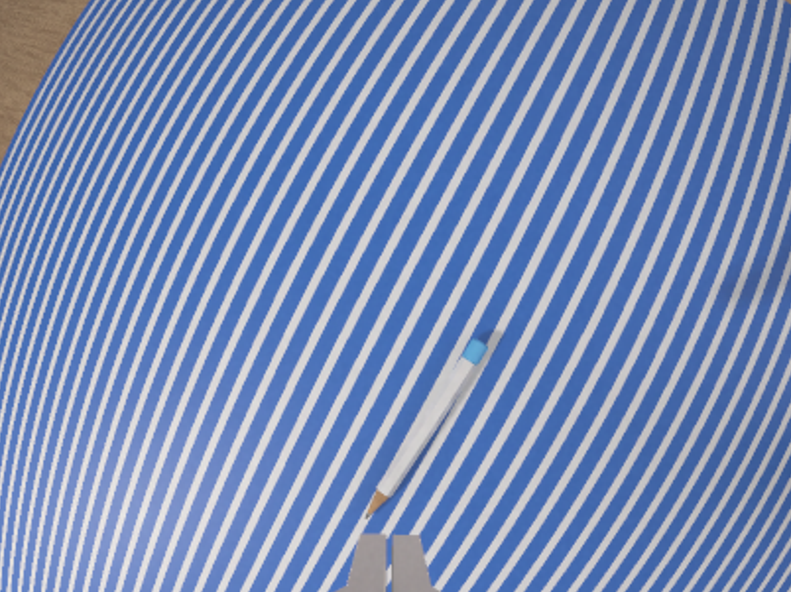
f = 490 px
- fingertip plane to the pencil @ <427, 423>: 12.0 cm
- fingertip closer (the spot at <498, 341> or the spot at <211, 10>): the spot at <498, 341>
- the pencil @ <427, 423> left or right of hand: right
